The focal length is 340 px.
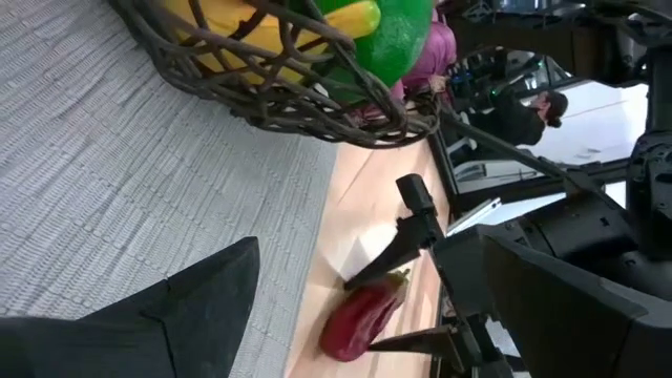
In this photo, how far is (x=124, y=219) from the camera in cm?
14.5

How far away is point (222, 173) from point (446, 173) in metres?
0.653

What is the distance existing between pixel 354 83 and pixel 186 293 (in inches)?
3.74

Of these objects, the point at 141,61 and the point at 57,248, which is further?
the point at 141,61

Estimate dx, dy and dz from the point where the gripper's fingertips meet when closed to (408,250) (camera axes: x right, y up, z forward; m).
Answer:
(0.048, -0.029, 0.175)

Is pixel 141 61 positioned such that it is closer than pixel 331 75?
No

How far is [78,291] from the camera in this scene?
0.125m

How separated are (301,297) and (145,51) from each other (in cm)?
17.7

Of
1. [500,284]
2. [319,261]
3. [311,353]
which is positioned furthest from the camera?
[319,261]

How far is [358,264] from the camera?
0.329m

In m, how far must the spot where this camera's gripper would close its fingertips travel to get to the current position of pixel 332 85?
0.064

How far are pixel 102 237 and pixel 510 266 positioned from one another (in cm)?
14.9

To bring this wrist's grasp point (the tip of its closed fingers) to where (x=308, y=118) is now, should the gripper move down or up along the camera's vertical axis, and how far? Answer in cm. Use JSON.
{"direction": "up", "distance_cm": 5.3}

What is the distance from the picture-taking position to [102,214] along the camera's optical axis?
0.453 ft

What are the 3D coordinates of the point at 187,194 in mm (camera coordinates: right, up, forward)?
(-79, -1, 176)

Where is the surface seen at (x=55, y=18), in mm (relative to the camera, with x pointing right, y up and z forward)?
(-116, 71, 137)

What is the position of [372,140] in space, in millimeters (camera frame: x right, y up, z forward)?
(16, 25, 161)

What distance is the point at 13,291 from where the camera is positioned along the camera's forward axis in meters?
0.110

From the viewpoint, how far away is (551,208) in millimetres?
256

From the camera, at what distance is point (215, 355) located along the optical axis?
78 mm

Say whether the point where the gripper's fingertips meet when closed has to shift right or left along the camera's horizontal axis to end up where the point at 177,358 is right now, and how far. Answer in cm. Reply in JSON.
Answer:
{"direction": "left", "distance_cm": 4.1}

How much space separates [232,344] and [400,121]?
0.331ft

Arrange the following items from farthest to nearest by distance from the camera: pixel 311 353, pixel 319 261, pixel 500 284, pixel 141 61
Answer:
pixel 319 261 → pixel 311 353 → pixel 141 61 → pixel 500 284

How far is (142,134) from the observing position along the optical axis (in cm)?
16.0

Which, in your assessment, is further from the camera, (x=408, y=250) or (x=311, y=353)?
(x=408, y=250)

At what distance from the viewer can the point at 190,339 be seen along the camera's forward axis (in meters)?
0.068

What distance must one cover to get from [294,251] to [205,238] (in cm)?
7.8
